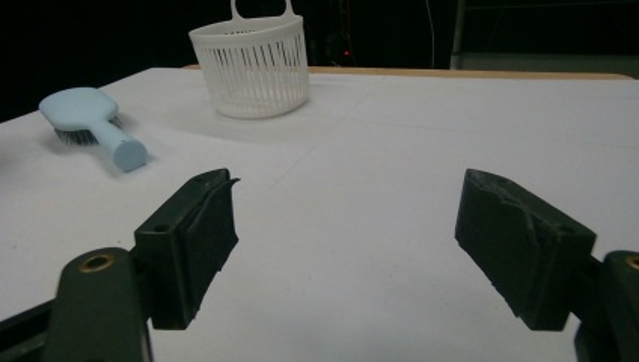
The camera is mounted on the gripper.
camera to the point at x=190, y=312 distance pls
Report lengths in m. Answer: 0.074 m.
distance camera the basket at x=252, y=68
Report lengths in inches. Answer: 13.4 in.
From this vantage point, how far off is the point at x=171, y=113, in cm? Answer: 43.6 cm.
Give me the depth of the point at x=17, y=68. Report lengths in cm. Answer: 95.6 cm.
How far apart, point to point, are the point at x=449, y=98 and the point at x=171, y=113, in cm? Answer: 35.1 cm.
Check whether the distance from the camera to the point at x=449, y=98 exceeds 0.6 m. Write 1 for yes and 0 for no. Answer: 0
